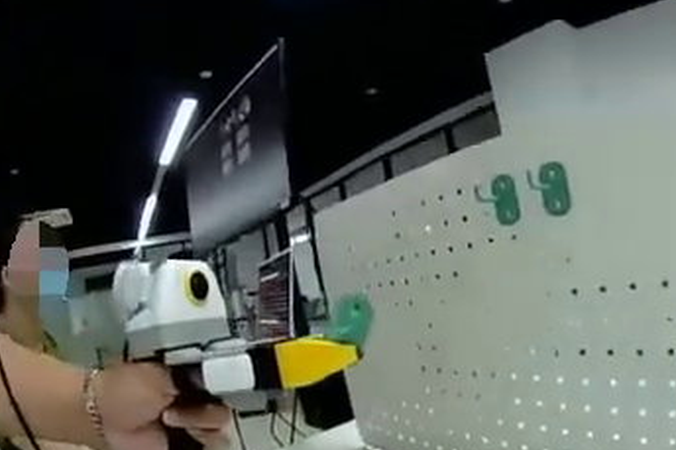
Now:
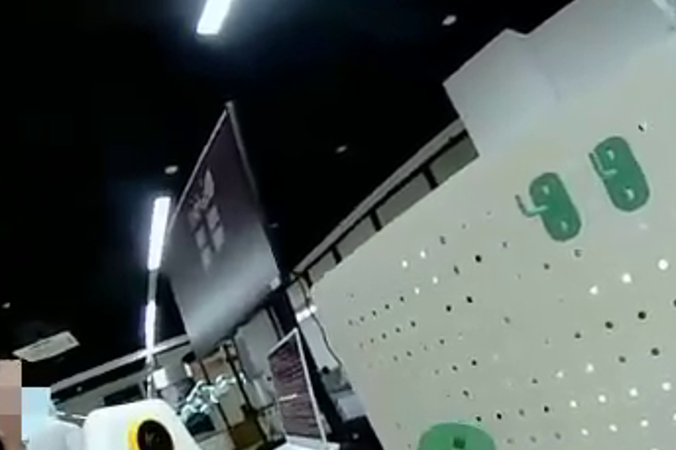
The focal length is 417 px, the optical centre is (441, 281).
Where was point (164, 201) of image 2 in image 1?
[190, 103]
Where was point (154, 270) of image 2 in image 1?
[164, 165]
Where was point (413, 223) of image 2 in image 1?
[405, 182]
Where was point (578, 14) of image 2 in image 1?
[631, 25]
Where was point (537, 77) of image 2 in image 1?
[575, 73]
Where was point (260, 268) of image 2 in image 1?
[273, 186]
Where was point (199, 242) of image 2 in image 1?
[223, 152]
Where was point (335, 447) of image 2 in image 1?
hidden
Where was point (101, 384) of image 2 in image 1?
[85, 265]
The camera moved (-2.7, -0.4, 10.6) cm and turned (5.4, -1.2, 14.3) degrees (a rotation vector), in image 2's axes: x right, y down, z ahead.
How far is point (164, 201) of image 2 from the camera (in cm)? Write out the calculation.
Match in image 1: (190, 103)
Lens distortion: too large to triangulate
Depth ~ 262.8 cm
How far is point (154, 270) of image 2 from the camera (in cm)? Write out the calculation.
Match in image 1: (164, 165)
Lens distortion: too large to triangulate
Depth ~ 363.6 cm
